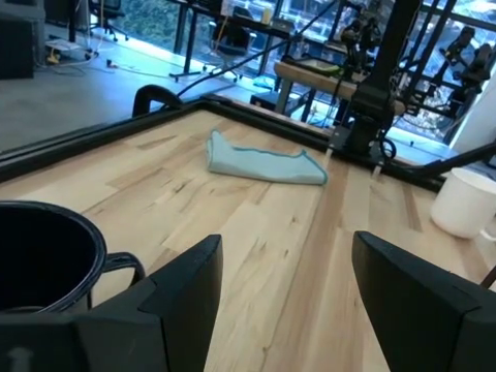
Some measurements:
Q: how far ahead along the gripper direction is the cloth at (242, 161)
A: Around 42 centimetres
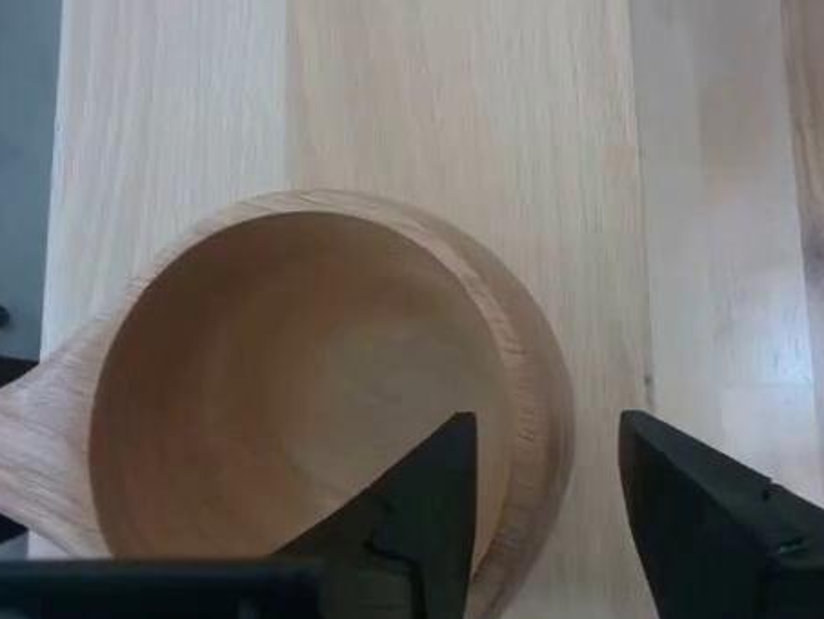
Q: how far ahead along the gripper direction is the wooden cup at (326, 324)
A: Around 4 centimetres
